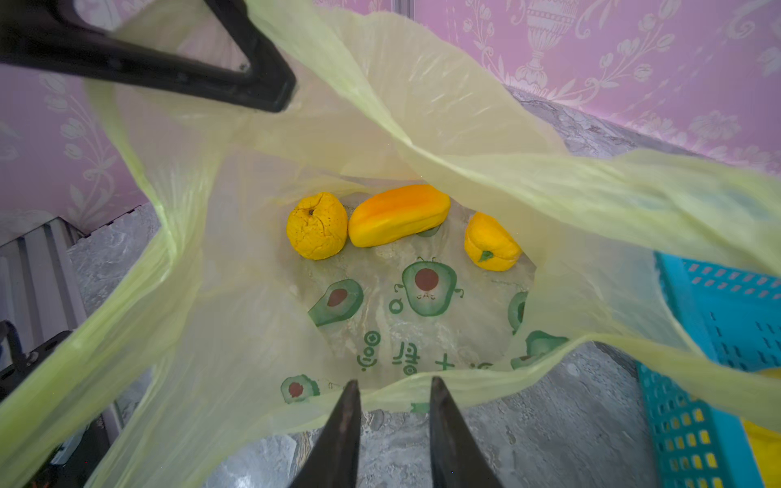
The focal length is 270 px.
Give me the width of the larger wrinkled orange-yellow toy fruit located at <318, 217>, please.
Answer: 6.6 centimeters
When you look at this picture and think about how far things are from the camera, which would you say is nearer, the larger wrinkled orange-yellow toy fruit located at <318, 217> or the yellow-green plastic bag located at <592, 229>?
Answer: the yellow-green plastic bag
